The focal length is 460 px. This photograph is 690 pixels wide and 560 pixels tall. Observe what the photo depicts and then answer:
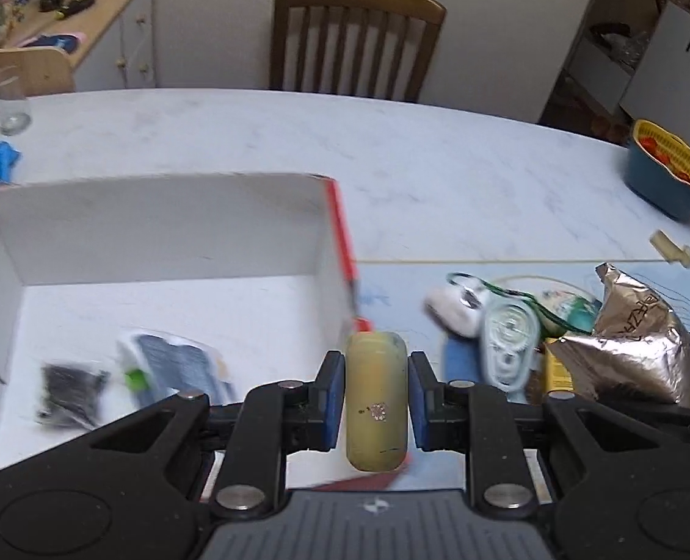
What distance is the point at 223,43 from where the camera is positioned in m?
1.104

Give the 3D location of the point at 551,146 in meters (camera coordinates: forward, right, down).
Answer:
(0.635, 0.318, -0.205)

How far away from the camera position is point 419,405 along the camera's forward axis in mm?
116

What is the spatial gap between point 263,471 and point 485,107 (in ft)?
5.004

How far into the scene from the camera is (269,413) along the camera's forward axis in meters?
0.095

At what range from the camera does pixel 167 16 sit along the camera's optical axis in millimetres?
1007

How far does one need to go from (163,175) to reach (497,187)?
1.301 feet

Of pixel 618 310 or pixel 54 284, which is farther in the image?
pixel 54 284

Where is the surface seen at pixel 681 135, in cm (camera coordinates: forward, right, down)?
(185.7, 178.5, -75.2)

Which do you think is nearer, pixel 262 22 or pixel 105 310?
pixel 105 310

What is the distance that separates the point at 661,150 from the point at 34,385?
89.9cm

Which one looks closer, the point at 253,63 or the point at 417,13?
the point at 417,13

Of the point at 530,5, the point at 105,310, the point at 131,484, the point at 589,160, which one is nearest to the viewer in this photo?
the point at 131,484

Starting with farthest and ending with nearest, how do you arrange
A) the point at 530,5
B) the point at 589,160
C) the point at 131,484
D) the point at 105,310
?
the point at 530,5 > the point at 589,160 > the point at 105,310 > the point at 131,484

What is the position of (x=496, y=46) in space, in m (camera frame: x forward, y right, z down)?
(1.213, 0.456, -0.712)

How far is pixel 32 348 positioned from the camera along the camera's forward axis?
308 millimetres

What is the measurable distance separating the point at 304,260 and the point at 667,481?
1.139 ft

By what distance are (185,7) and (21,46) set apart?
21.58 inches

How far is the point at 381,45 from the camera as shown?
1130mm

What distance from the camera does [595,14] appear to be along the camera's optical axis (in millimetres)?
2408

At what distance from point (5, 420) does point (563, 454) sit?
36.3cm

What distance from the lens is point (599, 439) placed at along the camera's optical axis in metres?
0.079

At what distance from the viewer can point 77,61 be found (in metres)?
0.554
